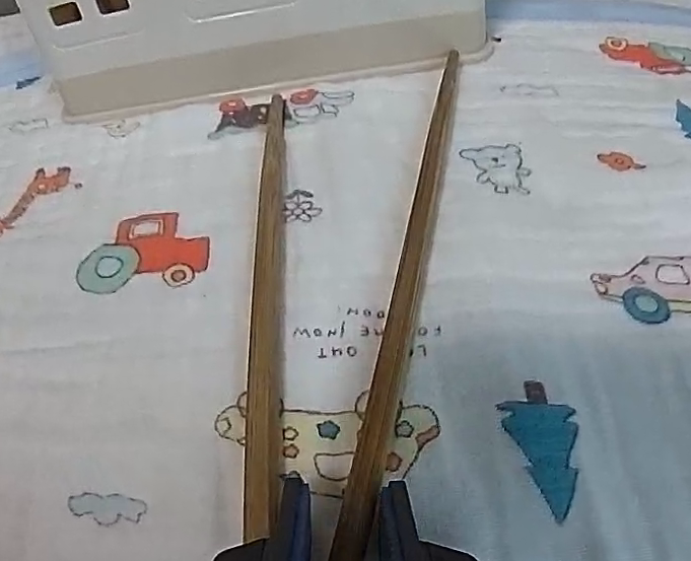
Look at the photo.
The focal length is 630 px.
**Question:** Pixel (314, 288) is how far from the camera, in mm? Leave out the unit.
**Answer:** 169

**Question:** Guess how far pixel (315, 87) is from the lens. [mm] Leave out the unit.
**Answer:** 241

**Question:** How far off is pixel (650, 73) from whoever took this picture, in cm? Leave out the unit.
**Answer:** 23.3

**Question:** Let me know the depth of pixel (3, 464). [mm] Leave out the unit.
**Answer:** 143

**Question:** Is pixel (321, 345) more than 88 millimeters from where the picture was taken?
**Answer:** Yes.

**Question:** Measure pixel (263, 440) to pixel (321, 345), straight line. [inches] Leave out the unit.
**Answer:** 1.2

